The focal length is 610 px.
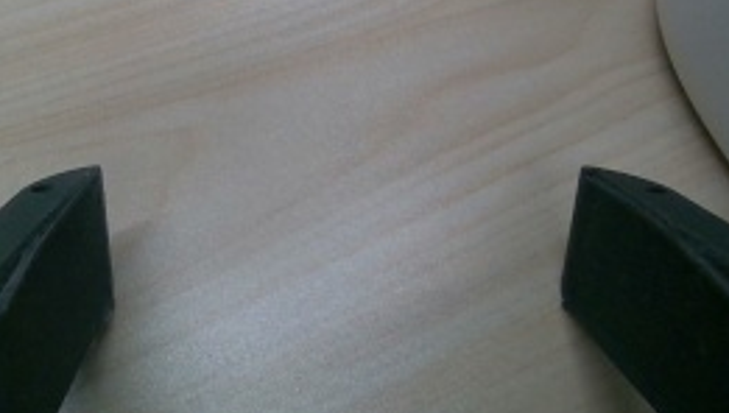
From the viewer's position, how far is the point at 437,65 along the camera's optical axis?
13.1cm

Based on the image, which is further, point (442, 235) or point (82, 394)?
point (442, 235)

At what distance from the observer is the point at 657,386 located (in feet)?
0.268

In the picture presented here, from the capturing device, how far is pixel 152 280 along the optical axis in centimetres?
10.3

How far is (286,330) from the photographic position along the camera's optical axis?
10.3cm

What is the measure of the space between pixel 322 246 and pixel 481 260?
0.029m

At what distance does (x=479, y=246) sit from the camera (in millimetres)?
115

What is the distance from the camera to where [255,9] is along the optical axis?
0.132 m

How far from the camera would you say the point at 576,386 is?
106mm

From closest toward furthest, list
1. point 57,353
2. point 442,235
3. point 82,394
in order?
point 57,353
point 82,394
point 442,235

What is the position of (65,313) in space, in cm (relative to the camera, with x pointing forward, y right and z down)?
(7.2, -3.7, 1.4)

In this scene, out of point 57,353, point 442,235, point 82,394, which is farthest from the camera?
point 442,235

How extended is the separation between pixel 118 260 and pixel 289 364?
35mm

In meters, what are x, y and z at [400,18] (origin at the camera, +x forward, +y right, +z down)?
(0.136, 0.008, -0.042)

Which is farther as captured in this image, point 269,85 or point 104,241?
point 269,85

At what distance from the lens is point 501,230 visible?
0.117m

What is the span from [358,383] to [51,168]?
0.228 ft

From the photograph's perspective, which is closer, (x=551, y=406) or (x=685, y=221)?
(x=685, y=221)

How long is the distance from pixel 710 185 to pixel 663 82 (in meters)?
0.025

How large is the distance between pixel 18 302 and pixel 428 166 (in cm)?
8.0

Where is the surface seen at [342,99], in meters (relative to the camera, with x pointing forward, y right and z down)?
(0.125, -0.005, -0.022)

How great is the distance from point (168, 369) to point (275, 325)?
0.062ft

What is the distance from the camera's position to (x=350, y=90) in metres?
0.126
